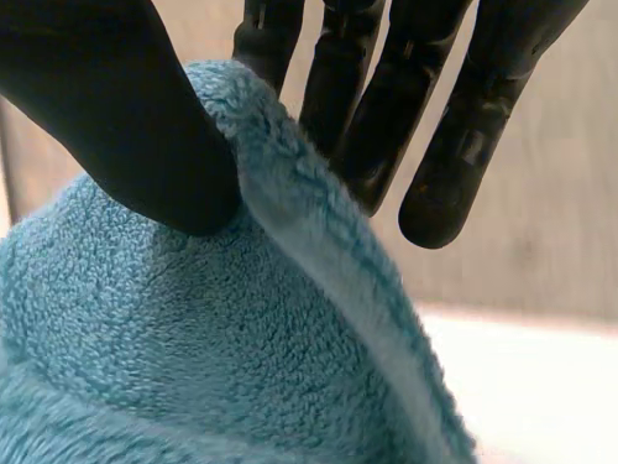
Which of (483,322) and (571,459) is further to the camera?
(483,322)

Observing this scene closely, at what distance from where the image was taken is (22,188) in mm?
786

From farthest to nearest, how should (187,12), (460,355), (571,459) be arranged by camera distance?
(187,12)
(460,355)
(571,459)

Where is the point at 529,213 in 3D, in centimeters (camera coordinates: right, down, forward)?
(21.4, -1.8, 48.5)

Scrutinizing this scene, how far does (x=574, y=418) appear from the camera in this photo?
34.3 centimetres

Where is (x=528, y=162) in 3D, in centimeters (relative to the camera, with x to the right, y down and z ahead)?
(20.9, -6.6, 47.7)

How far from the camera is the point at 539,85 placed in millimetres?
461

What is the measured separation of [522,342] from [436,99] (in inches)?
9.72

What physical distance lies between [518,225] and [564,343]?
11.7 cm

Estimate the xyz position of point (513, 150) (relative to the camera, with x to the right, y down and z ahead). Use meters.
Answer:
(0.197, -0.079, 0.480)

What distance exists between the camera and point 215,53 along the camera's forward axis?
0.587 m

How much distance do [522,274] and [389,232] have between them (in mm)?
139

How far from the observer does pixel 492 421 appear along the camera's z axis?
342 millimetres

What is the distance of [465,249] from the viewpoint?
516 mm

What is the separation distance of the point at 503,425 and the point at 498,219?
22.2 centimetres

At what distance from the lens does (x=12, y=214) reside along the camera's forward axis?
2.592ft

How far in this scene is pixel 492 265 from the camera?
20.04 inches

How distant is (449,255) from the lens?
0.524 m

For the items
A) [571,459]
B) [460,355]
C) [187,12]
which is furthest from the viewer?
[187,12]

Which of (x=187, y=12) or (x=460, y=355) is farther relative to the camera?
(x=187, y=12)

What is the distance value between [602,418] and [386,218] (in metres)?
0.274

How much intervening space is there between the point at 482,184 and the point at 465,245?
0.213 feet
